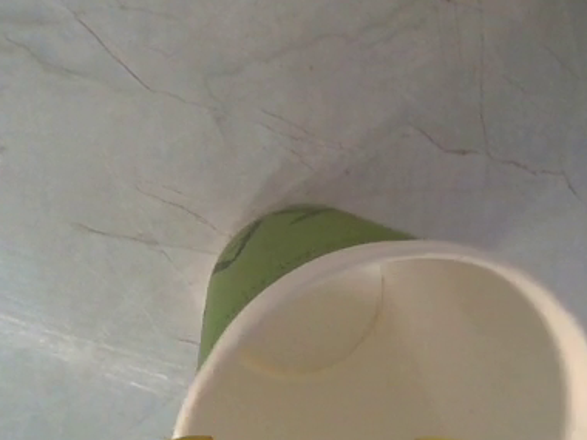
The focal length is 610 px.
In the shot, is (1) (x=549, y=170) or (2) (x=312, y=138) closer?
(2) (x=312, y=138)

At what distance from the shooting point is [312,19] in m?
0.202

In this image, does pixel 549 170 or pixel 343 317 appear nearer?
pixel 343 317

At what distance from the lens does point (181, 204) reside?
204 millimetres

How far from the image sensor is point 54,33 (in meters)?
0.185

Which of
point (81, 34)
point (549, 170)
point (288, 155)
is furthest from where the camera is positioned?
point (549, 170)

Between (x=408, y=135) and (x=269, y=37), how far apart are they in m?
0.060

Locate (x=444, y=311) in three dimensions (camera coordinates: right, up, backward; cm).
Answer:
(4.1, -2.5, -16.4)

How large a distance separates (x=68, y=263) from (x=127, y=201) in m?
0.028

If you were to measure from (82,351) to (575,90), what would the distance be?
0.203 metres

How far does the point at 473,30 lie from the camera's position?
0.706ft

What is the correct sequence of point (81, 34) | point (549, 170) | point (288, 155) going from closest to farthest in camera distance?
point (81, 34)
point (288, 155)
point (549, 170)

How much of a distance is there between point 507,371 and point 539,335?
0.042 ft

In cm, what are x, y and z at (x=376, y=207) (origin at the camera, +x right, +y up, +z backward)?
(3.0, 0.4, -22.1)

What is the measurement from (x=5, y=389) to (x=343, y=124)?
14.6cm

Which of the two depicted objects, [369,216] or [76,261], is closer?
[76,261]

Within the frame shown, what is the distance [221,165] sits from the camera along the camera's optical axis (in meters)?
0.204

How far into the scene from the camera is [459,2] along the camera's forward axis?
21.2cm

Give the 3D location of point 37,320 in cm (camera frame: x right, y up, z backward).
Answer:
(-8.5, -3.3, -20.1)

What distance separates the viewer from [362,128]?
0.699 ft

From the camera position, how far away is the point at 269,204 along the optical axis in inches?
8.31

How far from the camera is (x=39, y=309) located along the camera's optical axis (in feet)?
0.657
